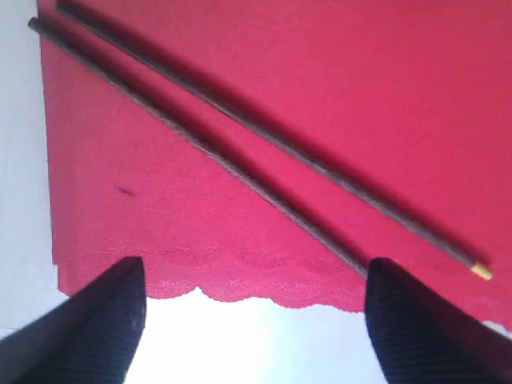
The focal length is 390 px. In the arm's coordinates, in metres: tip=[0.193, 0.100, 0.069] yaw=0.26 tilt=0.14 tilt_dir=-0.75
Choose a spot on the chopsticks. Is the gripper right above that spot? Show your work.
Chopsticks: at (241, 119)
Going straight down, the gripper lands at: (244, 172)
Error right in the image: about -0.002 m
Error up in the image: about 0.027 m
Image right, in the arm's axes = (cos(yaw), sin(yaw)) = (cos(0.26), sin(0.26)) = (0.966, 0.257)
Image up, in the arm's axes = (-sin(yaw), cos(yaw)) = (-0.257, 0.966)
Move = error right * image right + error up * image up = -0.002 * (0.966, 0.257) + 0.027 * (-0.257, 0.966) = (-0.009, 0.026) m
New position = tip + move = (0.193, 0.100) + (-0.009, 0.026) = (0.184, 0.126) m
Distance to move = sqrt((-0.009)^2 + 0.026^2) = 0.028 m
Lined up (within 0.02 m)? 0.028 >= 0.02, so no
